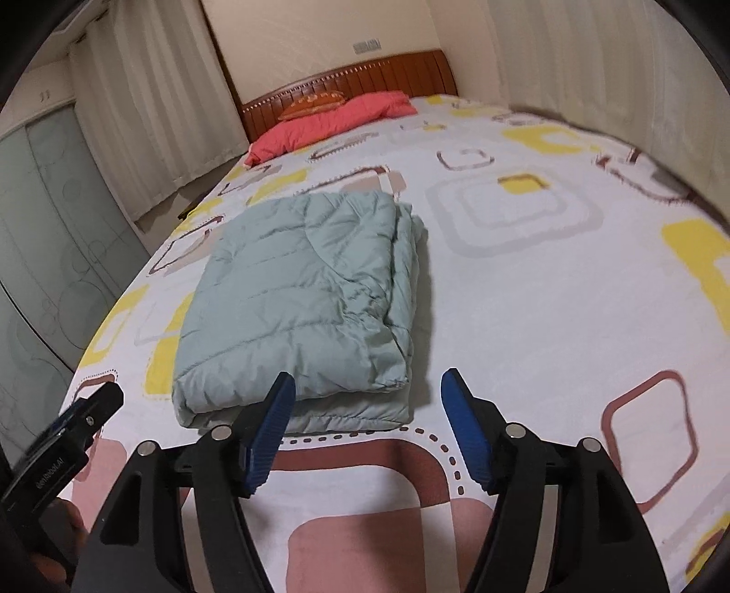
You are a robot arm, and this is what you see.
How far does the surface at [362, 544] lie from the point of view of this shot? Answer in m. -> 0.130
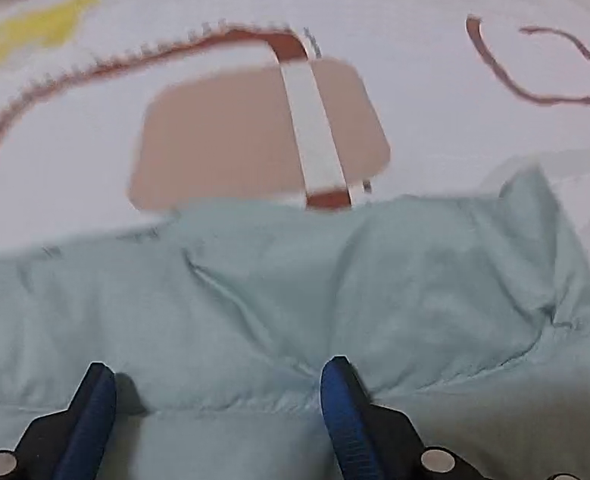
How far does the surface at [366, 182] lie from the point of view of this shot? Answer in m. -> 0.210
